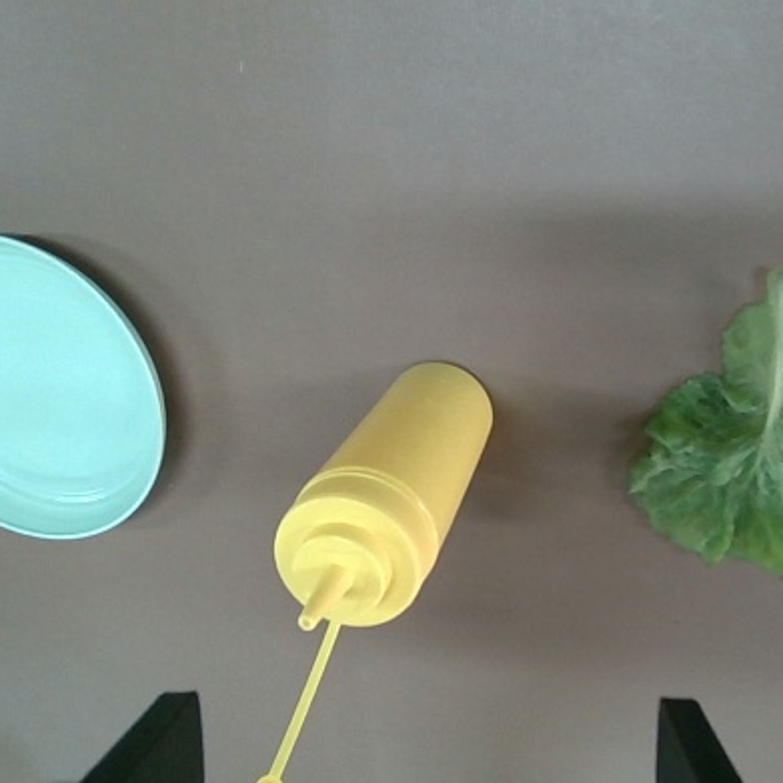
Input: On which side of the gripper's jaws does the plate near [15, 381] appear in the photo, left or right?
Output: left
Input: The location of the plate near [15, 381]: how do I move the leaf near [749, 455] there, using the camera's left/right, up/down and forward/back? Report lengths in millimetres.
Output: 443 millimeters left / 45 millimeters up / 76 millimeters forward
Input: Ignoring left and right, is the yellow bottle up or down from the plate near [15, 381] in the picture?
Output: down
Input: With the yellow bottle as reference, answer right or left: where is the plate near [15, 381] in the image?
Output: left
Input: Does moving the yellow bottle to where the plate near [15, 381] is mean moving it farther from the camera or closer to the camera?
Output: farther
